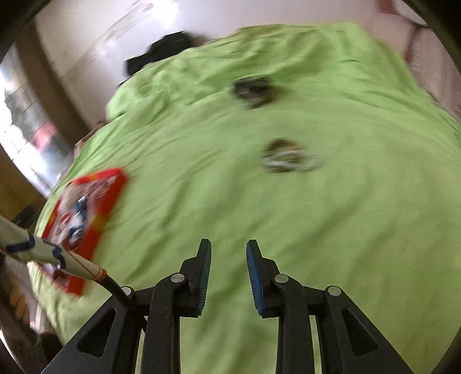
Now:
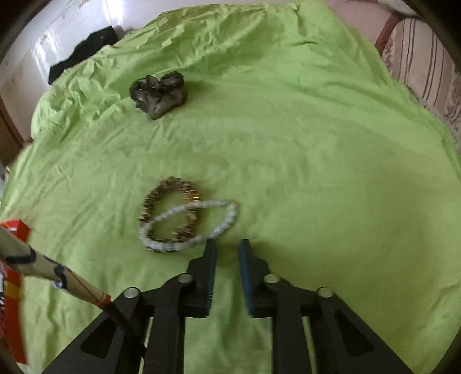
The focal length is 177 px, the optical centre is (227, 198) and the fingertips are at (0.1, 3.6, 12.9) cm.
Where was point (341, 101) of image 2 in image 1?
[377, 104]
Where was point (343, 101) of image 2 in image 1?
[378, 105]
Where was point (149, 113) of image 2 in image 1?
[250, 103]
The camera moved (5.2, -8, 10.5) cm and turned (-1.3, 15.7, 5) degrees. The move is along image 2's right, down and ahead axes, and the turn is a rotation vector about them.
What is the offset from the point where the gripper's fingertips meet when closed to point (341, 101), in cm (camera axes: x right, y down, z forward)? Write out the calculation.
Match in image 1: (377, 104)
Lens distortion: too large to triangulate
Depth: about 19.3 cm
Right of the camera: about 17.0 cm
Down from the camera: about -14.6 cm
Offset = (right, down, depth) - fingertips = (17.0, -14.6, 19.3) - (0.1, 3.6, 12.9) = (16.9, -18.2, 6.4) cm
Would the fingertips close on that exact spot? no
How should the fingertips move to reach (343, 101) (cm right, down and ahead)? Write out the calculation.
Match in image 1: (378, 105)
Lens distortion: too large to triangulate
Depth: about 19.2 cm
Right of the camera: about 17.3 cm
Down from the camera: about -14.4 cm
Offset = (right, down, depth) - fingertips = (17.3, -14.4, 19.2) - (0.1, 3.6, 12.9) = (17.2, -18.0, 6.3) cm
Would the fingertips close on that exact spot? no
